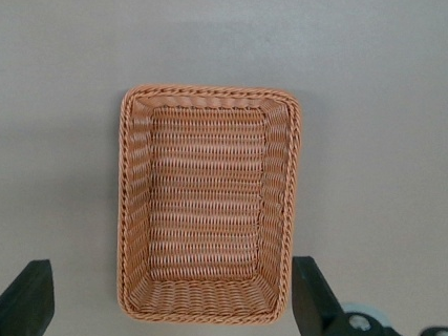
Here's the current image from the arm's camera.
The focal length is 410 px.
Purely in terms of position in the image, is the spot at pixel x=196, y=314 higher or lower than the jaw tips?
lower
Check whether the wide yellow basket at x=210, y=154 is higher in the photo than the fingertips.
yes
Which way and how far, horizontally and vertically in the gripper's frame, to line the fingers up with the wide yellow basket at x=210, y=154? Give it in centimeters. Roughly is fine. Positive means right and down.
3, 5
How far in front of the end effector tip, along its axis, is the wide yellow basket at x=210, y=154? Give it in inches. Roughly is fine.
18
